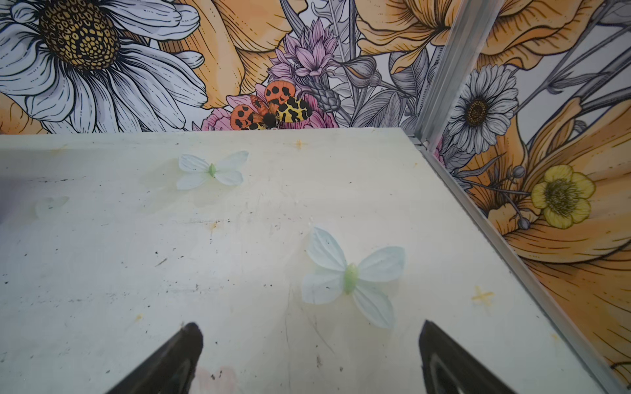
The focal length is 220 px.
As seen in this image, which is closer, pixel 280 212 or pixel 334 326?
pixel 334 326

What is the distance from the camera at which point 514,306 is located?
20.4 centimetres

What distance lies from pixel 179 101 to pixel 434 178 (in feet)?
1.44

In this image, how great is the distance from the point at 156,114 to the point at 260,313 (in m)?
0.39

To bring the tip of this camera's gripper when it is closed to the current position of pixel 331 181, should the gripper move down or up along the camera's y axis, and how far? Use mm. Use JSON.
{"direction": "up", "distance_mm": 85}

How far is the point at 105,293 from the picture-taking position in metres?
0.20

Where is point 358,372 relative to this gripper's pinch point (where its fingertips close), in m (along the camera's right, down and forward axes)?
(0.038, 0.066, 0.072)

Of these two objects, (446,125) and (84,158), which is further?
(446,125)

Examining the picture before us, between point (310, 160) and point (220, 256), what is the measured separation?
7.62 inches

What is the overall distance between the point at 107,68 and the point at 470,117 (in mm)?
587

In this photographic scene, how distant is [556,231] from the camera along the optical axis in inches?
10.03

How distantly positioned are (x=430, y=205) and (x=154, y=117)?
479mm

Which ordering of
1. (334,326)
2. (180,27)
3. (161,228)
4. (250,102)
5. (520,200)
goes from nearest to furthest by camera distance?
(334,326) < (161,228) < (520,200) < (180,27) < (250,102)

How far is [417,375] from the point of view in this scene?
16.7cm

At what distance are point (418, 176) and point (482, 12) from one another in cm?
24.0

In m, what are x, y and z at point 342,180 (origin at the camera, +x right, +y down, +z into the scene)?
(0.047, -0.035, 0.318)

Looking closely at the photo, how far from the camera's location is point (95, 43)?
32.1 centimetres

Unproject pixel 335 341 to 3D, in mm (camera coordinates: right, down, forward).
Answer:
(21, 103, 180)

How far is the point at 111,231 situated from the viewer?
24.6cm

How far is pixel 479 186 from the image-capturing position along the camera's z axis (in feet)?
1.17

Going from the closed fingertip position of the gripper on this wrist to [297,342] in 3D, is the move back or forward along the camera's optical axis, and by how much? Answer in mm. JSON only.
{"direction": "forward", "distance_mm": 85}

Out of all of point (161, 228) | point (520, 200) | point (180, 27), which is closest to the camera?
point (161, 228)

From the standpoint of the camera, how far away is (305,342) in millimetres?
179

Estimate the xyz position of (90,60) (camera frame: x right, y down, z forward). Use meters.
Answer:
(-0.331, -0.208, 0.334)

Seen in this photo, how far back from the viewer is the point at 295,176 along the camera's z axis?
1.054 ft

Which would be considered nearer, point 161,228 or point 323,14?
point 161,228

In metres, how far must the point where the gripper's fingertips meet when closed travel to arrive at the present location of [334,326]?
0.11
